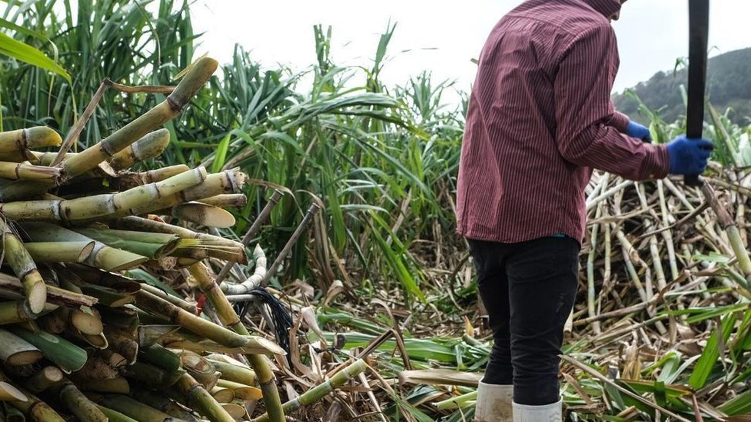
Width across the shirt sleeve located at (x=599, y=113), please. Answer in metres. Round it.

Edge to edge, the shirt sleeve located at (x=599, y=113) spans 0.2 m.

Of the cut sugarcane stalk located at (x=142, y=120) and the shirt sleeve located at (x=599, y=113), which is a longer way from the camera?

In this photo, of the cut sugarcane stalk located at (x=142, y=120) and the shirt sleeve located at (x=599, y=113), the more distant one is the shirt sleeve.

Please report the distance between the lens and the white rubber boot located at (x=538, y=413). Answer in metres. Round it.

The distance between the lens and the white rubber boot located at (x=538, y=413) is 3.3 m.

